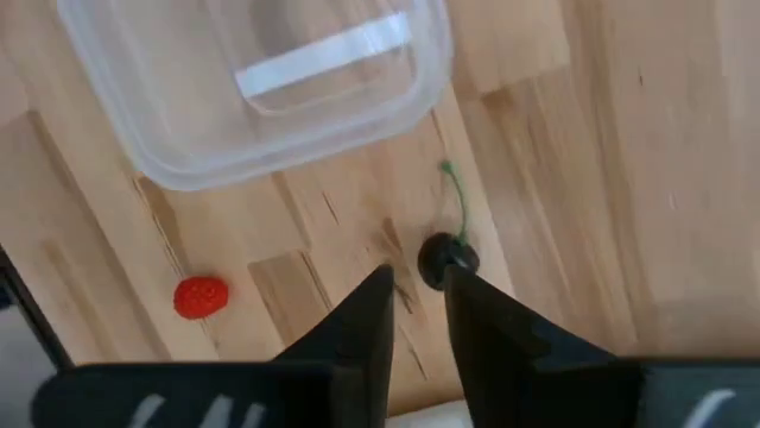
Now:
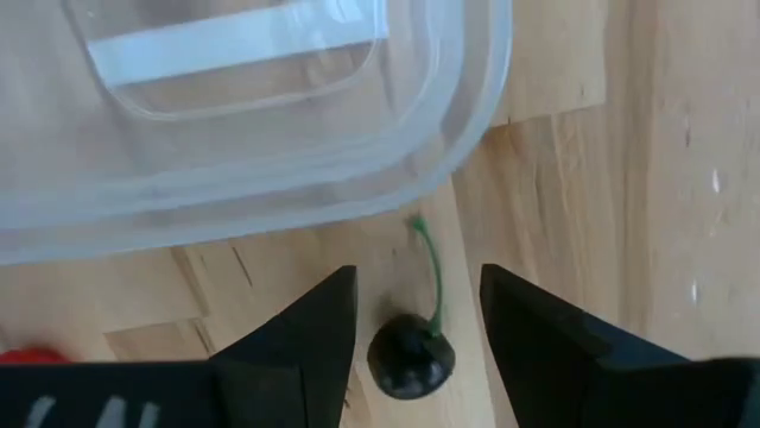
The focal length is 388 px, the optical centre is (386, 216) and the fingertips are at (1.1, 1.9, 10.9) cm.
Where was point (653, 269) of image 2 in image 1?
[632, 184]
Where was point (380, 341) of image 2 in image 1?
[425, 253]
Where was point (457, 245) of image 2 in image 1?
[475, 178]
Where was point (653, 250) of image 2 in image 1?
[629, 170]
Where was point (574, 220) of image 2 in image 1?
[560, 152]
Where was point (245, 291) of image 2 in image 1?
[334, 228]
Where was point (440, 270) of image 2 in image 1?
[463, 198]
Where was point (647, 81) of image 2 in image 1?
[600, 43]
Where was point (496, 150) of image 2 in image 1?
[496, 109]
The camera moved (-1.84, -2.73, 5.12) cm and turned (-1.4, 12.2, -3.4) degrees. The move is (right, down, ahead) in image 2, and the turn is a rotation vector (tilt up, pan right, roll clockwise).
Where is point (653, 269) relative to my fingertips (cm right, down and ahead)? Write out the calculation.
In image 1: (632, 184)
Lens distortion: small
Without the rotation = (632, 184) rotated by (1.4, -12.2, 3.4) degrees = (530, 189)
Disparity in x = 530 - 653 = -123 px
Pixels from centre = 530 - 386 = 144 px
Depth = (focal length * move right - pixels from centre * move ahead) / disparity = (388 * (-1.84) - 144 * 5.12) / (-123) = (-713.92 - 737.28) / (-123) = -1451.2 / (-123) = 11.8 cm
Right of the camera = (x - centre x) * depth / focal length = (653 - 386) * 11.8 / 388 = 8.1 cm
Down from the camera = (y - centre y) * depth / focal length = (269 - 216) * 11.8 / 388 = 1.6 cm
Offset = (right, down, depth) - fingertips = (8.1, 1.6, 11.8) - (1.1, 1.9, 10.9) = (7.0, -0.3, 0.9) cm
Is that point where the fingertips would close? no
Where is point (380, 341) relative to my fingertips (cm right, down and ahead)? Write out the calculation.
In image 1: (425, 253)
Lens distortion: small
Without the rotation = (425, 253) rotated by (1.4, -12.2, 3.4) degrees = (340, 243)
Disparity in y = 243 - 341 = -98 px
Pixels from centre = 243 - 216 = 27 px
Depth = (focal length * move down - pixels from centre * move ahead) / disparity = (388 * (-2.73) - 27 * 5.12) / (-98) = (-1059.24 - 138.24) / (-98) = -1197.48 / (-98) = 12.2 cm
Right of the camera = (x - centre x) * depth / focal length = (380 - 386) * 12.2 / 388 = -0.2 cm
Down from the camera = (y - centre y) * depth / focal length = (341 - 216) * 12.2 / 388 = 3.9 cm
Offset = (right, down, depth) - fingertips = (-0.2, 3.9, 12.2) - (1.1, 1.9, 10.9) = (-1.3, 2.0, 1.3) cm
Is that point where the fingertips would close? no
